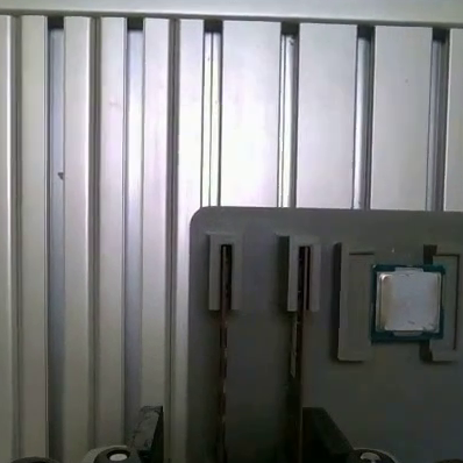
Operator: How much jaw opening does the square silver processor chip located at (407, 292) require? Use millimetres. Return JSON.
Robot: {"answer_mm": 32}
